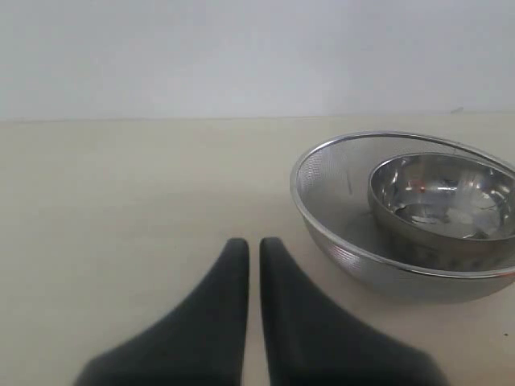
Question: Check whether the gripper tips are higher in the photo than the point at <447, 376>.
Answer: Yes.

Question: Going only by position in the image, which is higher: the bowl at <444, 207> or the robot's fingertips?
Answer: In the image, the bowl at <444, 207> appears higher than the robot's fingertips.

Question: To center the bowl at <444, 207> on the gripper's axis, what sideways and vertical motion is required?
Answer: It's 17.8 cm to the right and 9.0 cm down.

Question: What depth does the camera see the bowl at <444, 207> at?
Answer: Depth: 38.0 cm.

